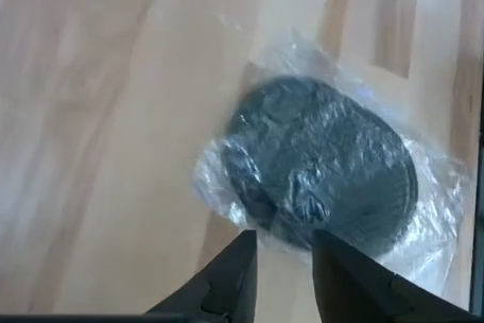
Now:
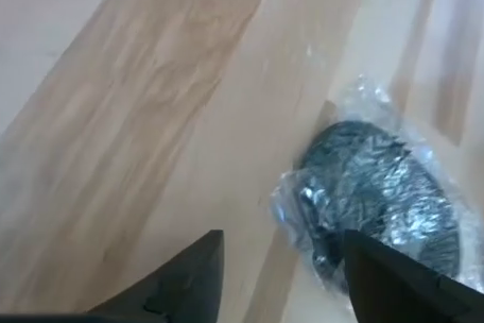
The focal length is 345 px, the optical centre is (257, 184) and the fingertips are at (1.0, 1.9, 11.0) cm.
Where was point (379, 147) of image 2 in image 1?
[312, 99]
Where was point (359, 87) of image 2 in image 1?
[282, 43]
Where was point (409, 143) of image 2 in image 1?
[346, 89]
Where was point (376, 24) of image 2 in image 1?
out of view
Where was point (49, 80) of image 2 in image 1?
out of view
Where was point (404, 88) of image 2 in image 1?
[336, 32]
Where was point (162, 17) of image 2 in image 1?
[60, 17]
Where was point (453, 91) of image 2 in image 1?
[395, 21]
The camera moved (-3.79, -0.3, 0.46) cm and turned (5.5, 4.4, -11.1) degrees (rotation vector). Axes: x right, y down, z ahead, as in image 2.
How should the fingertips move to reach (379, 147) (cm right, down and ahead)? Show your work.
In image 1: (312, 99)
Lens distortion: small
Corrected for the turn = (312, 99) rotated by (-5.5, -4.4, 11.1) degrees = (296, 143)
Parallax in x = 296 - 379 = -83 px
Pixels from centre = 296 - 257 = 39 px
Depth = (focal length * move right - pixels from centre * move ahead) / parallax = (345 * (-3.79) - 39 * 0.46) / (-83) = (-1307.55 - 17.94) / (-83) = -1325.49 / (-83) = 16.0 cm
Right of the camera = (x - centre x) * depth / focal length = (379 - 257) * 16.0 / 345 = 5.7 cm
Down from the camera = (y - centre y) * depth / focal length = (147 - 184) * 16.0 / 345 = -1.7 cm
From the fingertips = (right, down, depth) - fingertips = (5.7, -1.7, 16.0) - (1.0, 1.9, 11.0) = (4.7, -3.6, 5.0) cm
Would closing now pinch that exact spot? no
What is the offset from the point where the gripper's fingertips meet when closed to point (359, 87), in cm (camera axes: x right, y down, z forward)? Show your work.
In image 1: (282, 43)
Lens distortion: small
Corrected for the turn = (282, 43) rotated by (-5.5, -4.4, 11.1) degrees = (278, 85)
Parallax in x = 278 - 359 = -81 px
Pixels from centre = 278 - 257 = 21 px
Depth = (focal length * move right - pixels from centre * move ahead) / parallax = (345 * (-3.79) - 21 * 0.46) / (-81) = (-1307.55 - 9.66) / (-81) = -1317.21 / (-81) = 16.3 cm
Right of the camera = (x - centre x) * depth / focal length = (359 - 257) * 16.3 / 345 = 4.8 cm
Down from the camera = (y - centre y) * depth / focal length = (87 - 184) * 16.3 / 345 = -4.6 cm
From the fingertips = (right, down, depth) - fingertips = (4.8, -4.6, 16.3) - (1.0, 1.9, 11.0) = (3.8, -6.5, 5.3) cm
Would closing now pinch that exact spot? no
